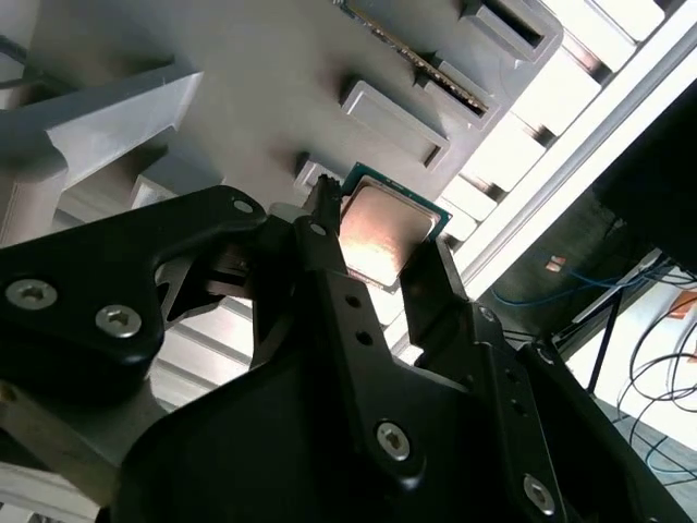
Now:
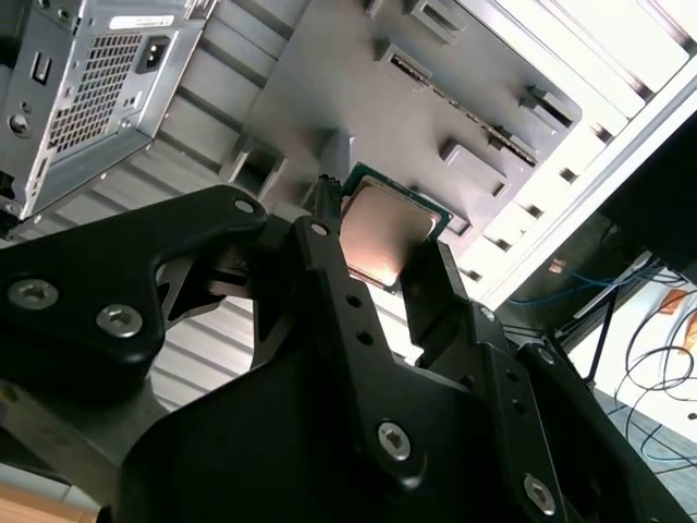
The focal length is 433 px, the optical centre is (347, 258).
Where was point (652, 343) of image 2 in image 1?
[660, 350]
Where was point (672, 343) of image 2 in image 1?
[682, 350]
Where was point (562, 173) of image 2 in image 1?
[536, 135]
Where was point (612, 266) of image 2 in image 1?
[616, 265]
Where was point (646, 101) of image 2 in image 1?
[668, 13]
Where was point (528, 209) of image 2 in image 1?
[486, 190]
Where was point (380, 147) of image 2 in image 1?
[246, 89]
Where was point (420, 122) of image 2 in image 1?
[304, 47]
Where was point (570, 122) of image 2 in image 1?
[539, 38]
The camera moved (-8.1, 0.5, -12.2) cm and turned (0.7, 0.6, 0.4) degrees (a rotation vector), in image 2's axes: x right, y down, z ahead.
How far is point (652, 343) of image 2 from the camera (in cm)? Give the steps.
Match in image 1: (660, 350)
Lens distortion: small
Corrected for the turn = (660, 350) rotated by (-0.7, -0.6, -0.4) degrees = (655, 353)
Parallax in y = 353 − 343 = 10 px
Pixels from centre = 353 − 258 = 95 px
Depth = (focal length × move down − pixels from centre × move ahead) ÷ parallax = (433 × 0.5 − 95 × (-12.2)) ÷ 10 = (216.5 − (-1159)) ÷ 10 = 1375.5 ÷ 10 = 137.6 cm
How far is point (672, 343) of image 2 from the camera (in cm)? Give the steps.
Match in image 1: (682, 350)
Lens distortion: small
Corrected for the turn = (682, 350) rotated by (-0.7, -0.6, -0.4) degrees = (676, 352)
Parallax in y = 352 − 343 = 9 px, too small to triangulate
Depth ≈ 140.3 cm
